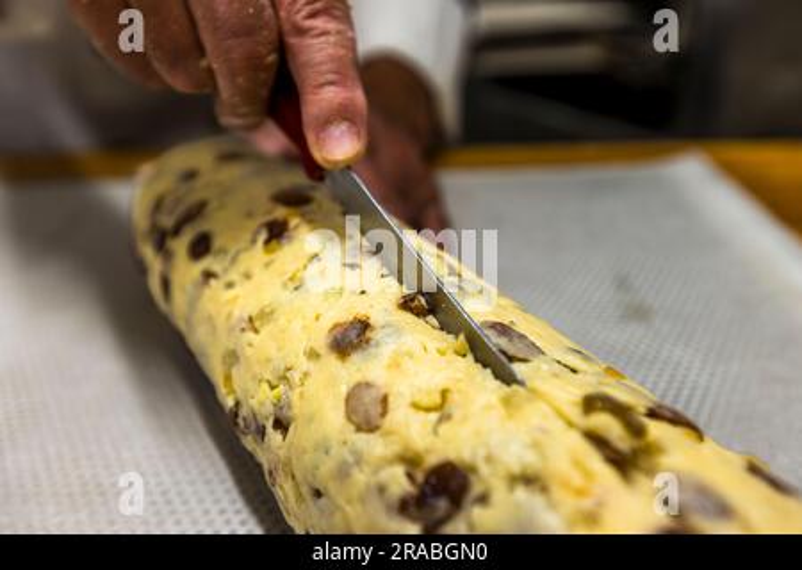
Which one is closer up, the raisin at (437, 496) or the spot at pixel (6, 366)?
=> the raisin at (437, 496)
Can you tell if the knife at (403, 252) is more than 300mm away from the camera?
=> yes
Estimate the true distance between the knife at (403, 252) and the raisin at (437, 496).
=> about 9.7cm
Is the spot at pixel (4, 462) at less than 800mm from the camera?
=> yes
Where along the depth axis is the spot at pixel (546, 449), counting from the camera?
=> about 37.6cm
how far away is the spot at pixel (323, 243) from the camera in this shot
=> about 47.1cm
